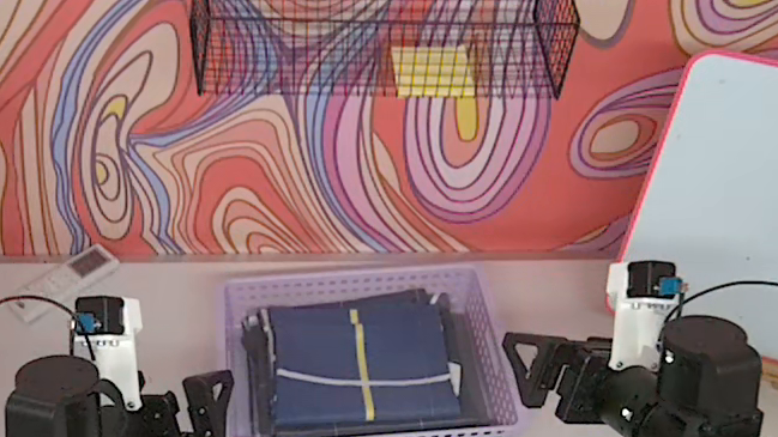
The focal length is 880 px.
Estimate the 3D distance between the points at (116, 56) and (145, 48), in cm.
3.9
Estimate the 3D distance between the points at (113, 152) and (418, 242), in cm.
43.8
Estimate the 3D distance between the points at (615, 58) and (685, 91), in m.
0.15
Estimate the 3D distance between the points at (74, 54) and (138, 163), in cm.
16.6
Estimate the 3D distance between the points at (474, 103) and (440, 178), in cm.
12.1
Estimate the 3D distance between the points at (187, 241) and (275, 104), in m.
0.25
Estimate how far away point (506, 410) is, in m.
1.00
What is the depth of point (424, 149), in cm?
114.1
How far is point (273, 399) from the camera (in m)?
1.00
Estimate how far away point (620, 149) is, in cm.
114.3
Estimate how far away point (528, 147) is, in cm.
114.1
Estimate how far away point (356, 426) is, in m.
1.00
